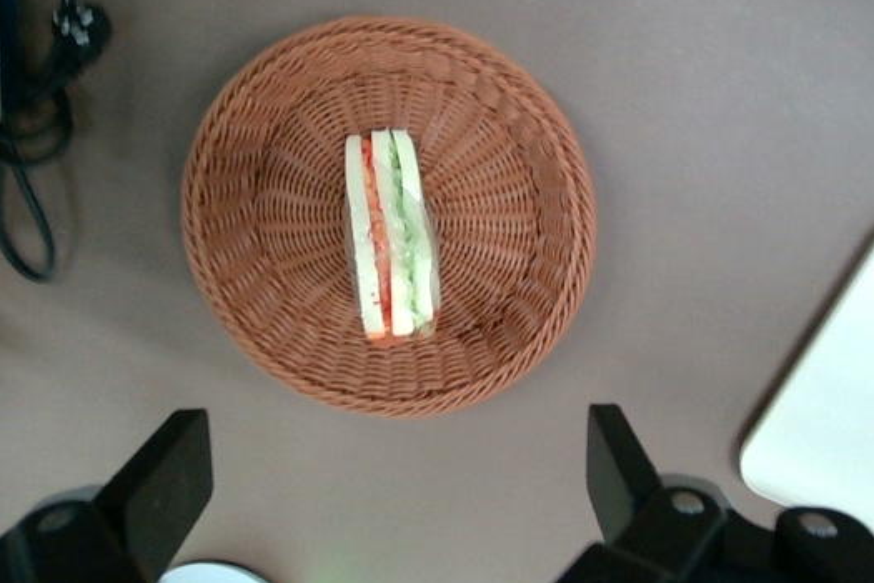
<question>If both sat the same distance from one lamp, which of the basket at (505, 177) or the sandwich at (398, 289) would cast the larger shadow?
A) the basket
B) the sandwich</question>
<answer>A)</answer>
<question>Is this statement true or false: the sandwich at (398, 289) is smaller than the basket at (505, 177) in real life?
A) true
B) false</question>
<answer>A)</answer>
